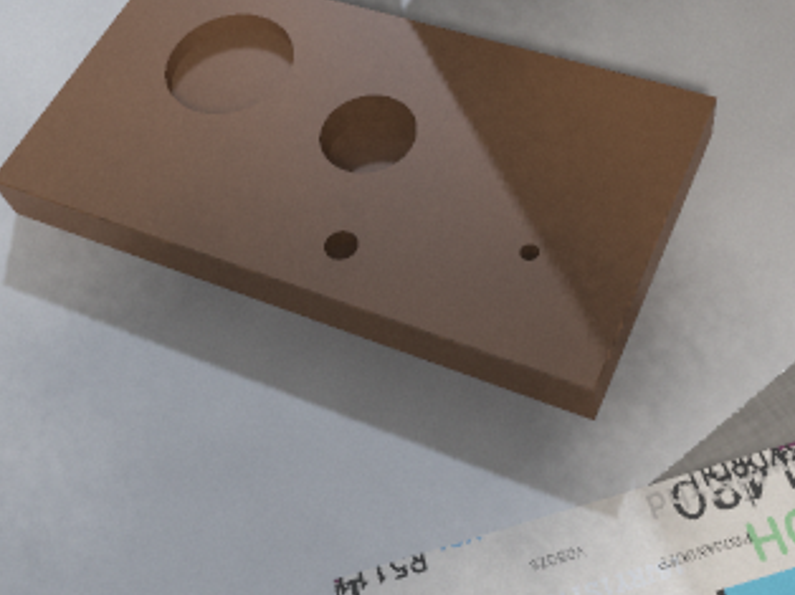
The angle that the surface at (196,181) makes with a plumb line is 90°.
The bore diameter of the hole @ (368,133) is 1.1 inches.
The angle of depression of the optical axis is 58°.
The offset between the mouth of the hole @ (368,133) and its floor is 0.4 inches.
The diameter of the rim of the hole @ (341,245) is 0.3 inches.
